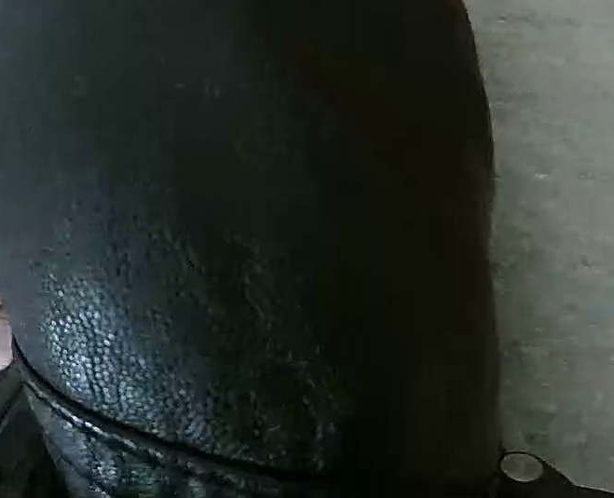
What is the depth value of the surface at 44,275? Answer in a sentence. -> The surface at 44,275 is at a depth of 7 centimeters.
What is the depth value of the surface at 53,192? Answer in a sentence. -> The surface at 53,192 is at a depth of 7 centimeters.
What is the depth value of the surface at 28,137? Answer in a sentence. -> The surface at 28,137 is at a depth of 7 centimeters.
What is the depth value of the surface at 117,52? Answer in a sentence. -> The surface at 117,52 is at a depth of 7 centimeters.
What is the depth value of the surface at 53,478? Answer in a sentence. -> The surface at 53,478 is at a depth of 8 centimeters.
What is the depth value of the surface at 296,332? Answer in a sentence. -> The surface at 296,332 is at a depth of 7 centimeters.
